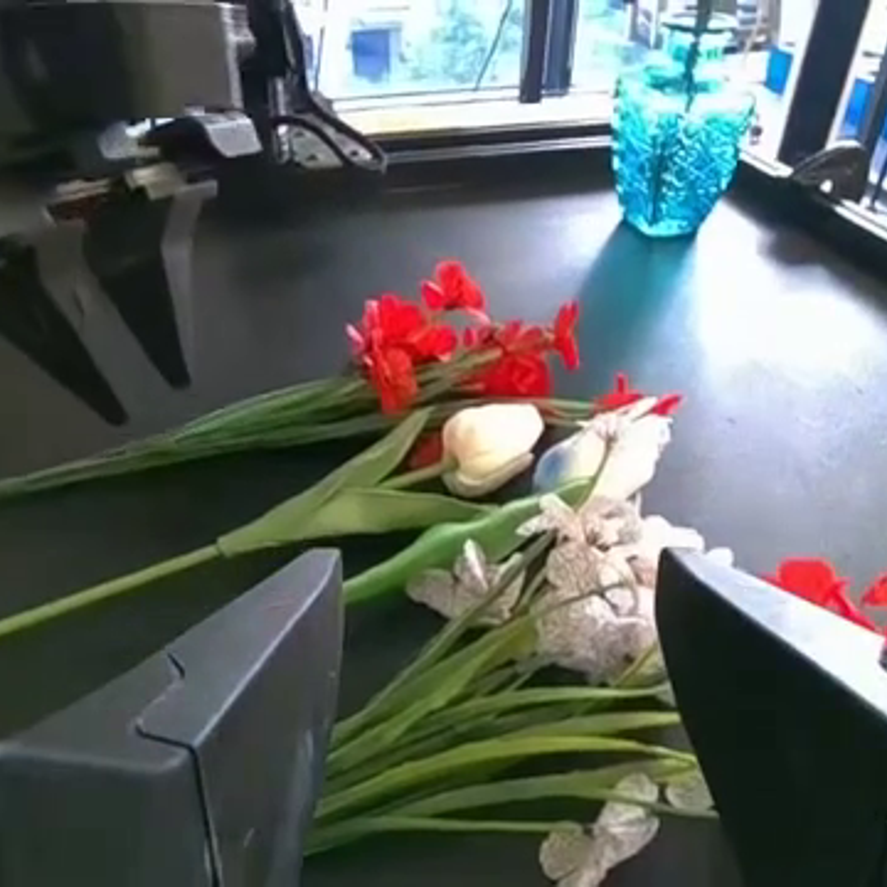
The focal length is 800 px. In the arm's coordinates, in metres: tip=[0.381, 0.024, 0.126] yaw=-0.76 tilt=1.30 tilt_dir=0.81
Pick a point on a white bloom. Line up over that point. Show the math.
White bloom: at (489, 432)
Going straight down, the gripper lands: below the picture
Offset right in the picture: about 0.009 m
Offset up in the picture: about 0.174 m
Picture right, in the arm's axes = (cos(yaw), sin(yaw)) = (cos(-0.76), sin(-0.76)) = (0.725, -0.689)
Picture up, in the arm's axes = (-sin(yaw), cos(yaw)) = (0.689, 0.725)
Move = offset right * picture right + offset up * picture up = 0.009 * (0.725, -0.689) + 0.174 * (0.689, 0.725) = (0.126, 0.120) m
Target = tip + move = (0.381, 0.024) + (0.126, 0.120) = (0.507, 0.144) m
Length of the move = sqrt(0.126^2 + 0.120^2) = 0.174 m
Lined up before moving (within 0.02 m)? 0.174 >= 0.02, so no
